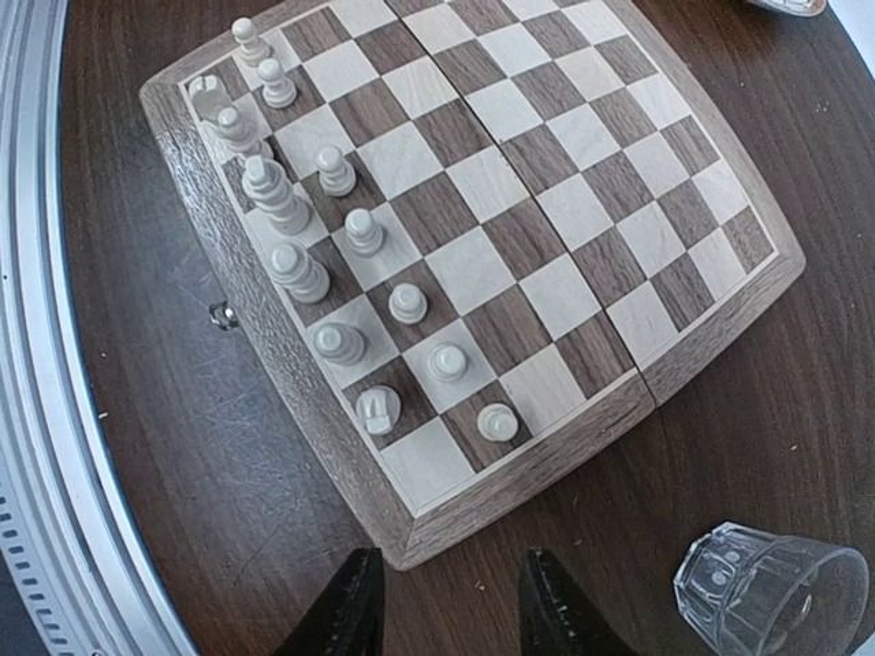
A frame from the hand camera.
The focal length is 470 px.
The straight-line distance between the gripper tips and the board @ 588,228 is 16.5 cm.
